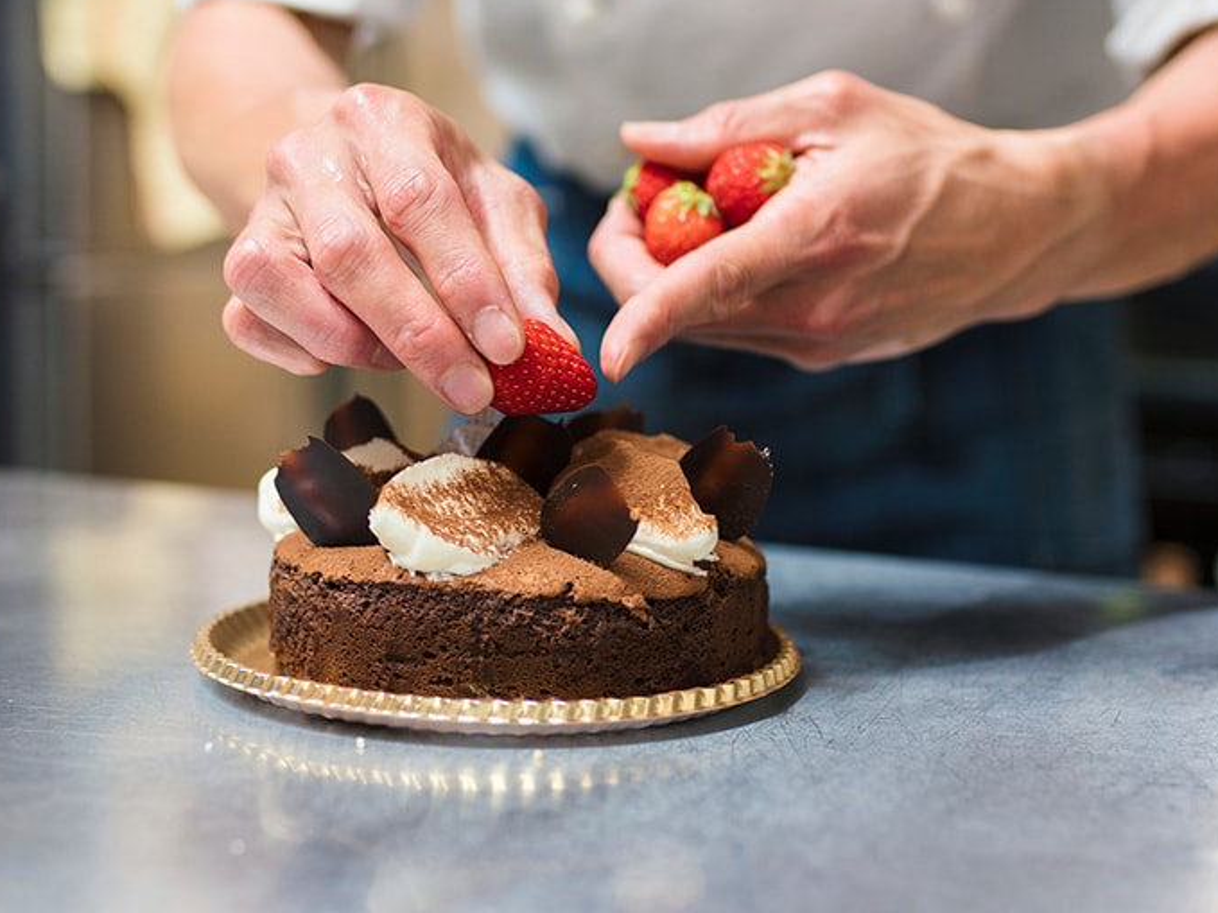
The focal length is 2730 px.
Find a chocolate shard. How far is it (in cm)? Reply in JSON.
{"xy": [327, 495], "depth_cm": 94.1}
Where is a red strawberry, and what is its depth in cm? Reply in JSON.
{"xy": [542, 375], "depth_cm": 94.0}
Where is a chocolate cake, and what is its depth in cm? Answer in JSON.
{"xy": [517, 562], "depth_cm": 92.2}
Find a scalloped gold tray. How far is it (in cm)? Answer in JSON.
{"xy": [460, 716], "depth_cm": 87.7}
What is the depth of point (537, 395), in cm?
94.5
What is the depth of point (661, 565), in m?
0.930
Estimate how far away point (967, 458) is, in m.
1.313
